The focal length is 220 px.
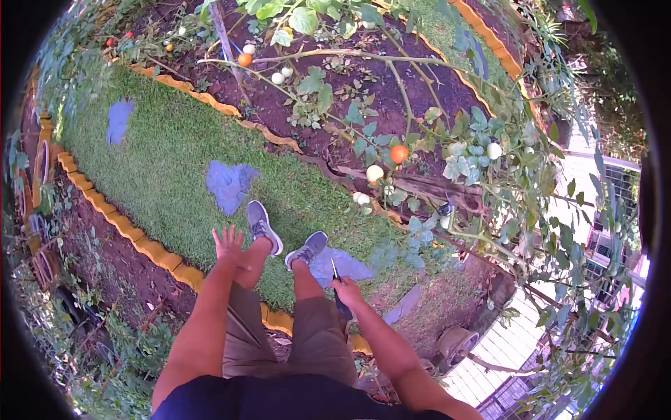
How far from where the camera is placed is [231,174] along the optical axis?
3.280 feet

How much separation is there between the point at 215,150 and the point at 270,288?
841 millimetres

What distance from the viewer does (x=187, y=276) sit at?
0.932 metres

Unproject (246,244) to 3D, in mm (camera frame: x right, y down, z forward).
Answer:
(-451, 213, 1115)

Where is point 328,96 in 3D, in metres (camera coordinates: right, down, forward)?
(0.001, -0.189, 0.337)

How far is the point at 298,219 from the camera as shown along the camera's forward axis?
1.115 meters

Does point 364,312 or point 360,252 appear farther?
point 360,252

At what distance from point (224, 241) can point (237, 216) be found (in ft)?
1.431

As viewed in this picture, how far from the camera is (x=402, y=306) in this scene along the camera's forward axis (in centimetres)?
143.0

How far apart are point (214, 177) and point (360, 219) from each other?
32.58 inches

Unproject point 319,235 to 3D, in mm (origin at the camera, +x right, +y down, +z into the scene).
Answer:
(-47, 156, 1136)

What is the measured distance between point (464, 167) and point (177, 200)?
1240mm

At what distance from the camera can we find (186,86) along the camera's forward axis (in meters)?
0.697

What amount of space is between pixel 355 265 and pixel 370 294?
0.282 meters

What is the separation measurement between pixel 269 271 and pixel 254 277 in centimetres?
47.9

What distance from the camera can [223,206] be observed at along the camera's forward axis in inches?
40.35

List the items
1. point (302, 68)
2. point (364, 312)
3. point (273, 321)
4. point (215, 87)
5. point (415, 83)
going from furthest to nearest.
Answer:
point (273, 321)
point (415, 83)
point (302, 68)
point (215, 87)
point (364, 312)

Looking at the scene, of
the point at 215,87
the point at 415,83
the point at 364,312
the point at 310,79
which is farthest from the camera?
the point at 415,83

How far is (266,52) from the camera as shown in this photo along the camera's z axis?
0.853 meters

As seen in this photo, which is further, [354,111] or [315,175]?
[315,175]

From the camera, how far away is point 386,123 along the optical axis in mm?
1005

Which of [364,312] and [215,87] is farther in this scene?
[215,87]

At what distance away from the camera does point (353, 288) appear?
0.568 metres
